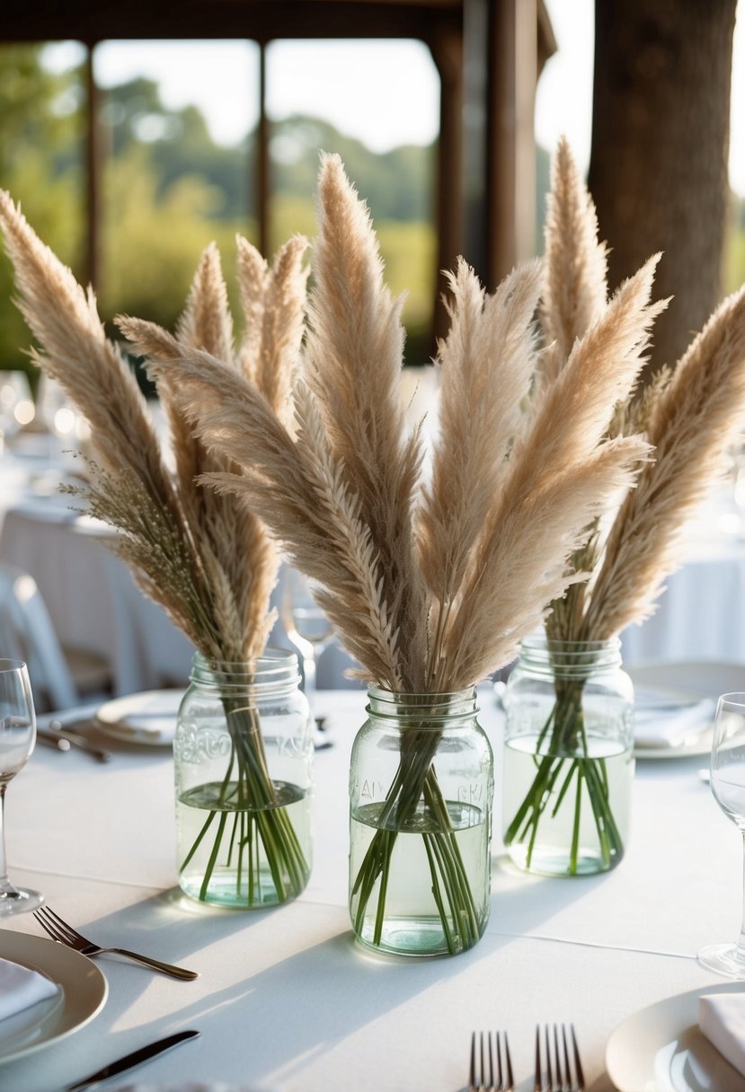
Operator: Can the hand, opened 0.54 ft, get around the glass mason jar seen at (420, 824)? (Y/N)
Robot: Y
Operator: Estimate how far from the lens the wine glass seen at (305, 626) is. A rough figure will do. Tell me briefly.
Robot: 6 ft, roughly.
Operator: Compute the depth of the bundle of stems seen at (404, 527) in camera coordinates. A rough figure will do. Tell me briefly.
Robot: The camera is 4 ft from the bundle of stems seen at (404, 527).
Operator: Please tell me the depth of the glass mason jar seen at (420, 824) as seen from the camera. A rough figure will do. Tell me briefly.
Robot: 4 ft.
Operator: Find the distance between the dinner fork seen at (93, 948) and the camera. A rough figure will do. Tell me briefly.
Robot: Depth: 4 ft.
